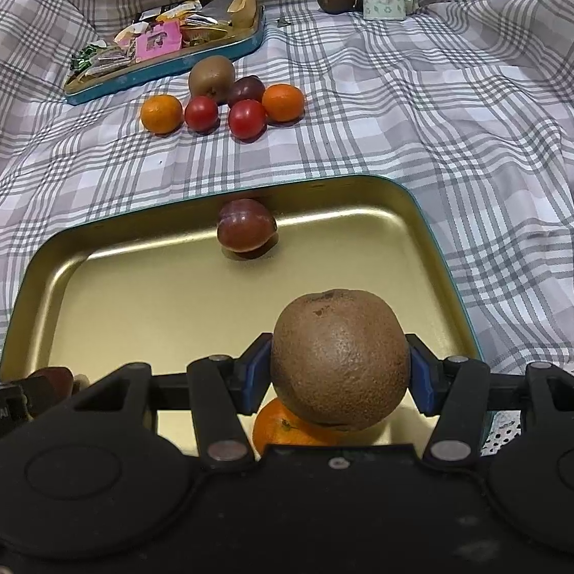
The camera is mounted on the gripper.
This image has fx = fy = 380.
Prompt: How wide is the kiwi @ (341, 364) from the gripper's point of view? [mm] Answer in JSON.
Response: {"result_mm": 44}

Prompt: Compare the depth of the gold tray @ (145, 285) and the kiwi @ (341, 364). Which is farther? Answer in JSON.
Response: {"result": "gold tray"}

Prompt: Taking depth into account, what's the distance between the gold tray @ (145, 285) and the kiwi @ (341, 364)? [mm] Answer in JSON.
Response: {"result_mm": 213}

